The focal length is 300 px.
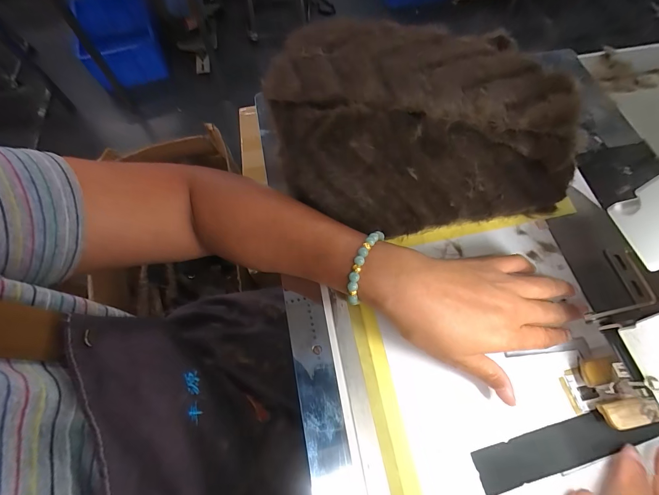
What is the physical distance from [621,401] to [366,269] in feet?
0.743

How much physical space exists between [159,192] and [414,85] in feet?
0.776

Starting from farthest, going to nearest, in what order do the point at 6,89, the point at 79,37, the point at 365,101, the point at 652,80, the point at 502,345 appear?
the point at 6,89
the point at 79,37
the point at 652,80
the point at 365,101
the point at 502,345

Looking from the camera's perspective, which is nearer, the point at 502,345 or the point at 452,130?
the point at 502,345

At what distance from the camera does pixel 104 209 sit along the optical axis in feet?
0.743

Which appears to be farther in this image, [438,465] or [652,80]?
[652,80]

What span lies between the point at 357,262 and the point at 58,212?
0.206 meters

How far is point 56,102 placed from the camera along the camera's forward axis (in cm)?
140.4

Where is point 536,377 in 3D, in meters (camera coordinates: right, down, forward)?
(0.179, 0.112, 0.263)

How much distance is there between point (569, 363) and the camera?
26.7 centimetres

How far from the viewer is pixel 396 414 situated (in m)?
0.252

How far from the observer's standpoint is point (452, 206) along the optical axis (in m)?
0.285

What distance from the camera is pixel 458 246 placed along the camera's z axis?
310 millimetres

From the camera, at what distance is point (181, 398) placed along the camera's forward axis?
8.70 inches

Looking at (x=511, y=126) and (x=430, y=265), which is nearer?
(x=430, y=265)

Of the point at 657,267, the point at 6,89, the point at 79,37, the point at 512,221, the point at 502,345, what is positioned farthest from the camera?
the point at 6,89

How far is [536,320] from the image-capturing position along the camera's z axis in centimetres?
23.6

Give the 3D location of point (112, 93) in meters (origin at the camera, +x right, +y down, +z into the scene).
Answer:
(-0.966, -0.685, 1.353)

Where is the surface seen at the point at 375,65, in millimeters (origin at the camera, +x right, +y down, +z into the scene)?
(41, -162, 272)

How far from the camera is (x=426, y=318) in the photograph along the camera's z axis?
0.221 m

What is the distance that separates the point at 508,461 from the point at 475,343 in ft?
0.338

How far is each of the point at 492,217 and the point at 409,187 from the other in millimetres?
107

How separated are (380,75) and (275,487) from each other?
454 mm
